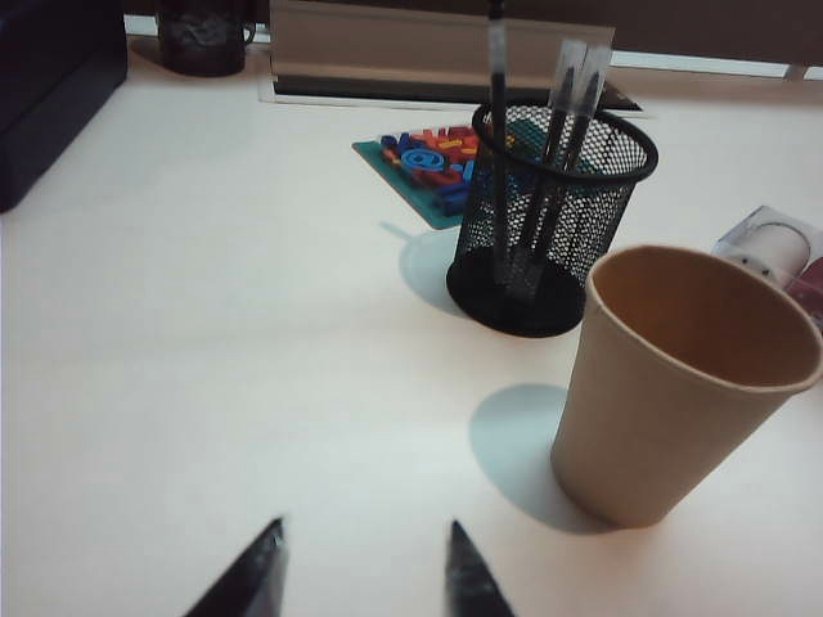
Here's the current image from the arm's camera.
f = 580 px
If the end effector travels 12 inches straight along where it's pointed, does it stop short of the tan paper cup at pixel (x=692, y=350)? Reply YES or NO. NO
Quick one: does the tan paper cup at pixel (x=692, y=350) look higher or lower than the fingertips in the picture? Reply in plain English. The tan paper cup at pixel (x=692, y=350) is higher in the picture.
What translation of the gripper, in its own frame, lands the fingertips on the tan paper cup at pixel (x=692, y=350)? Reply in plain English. Measured from the fingertips in the tool frame, the tan paper cup at pixel (x=692, y=350) lies 11.7 centimeters to the right, 5.0 centimeters down and 13.7 centimeters forward.
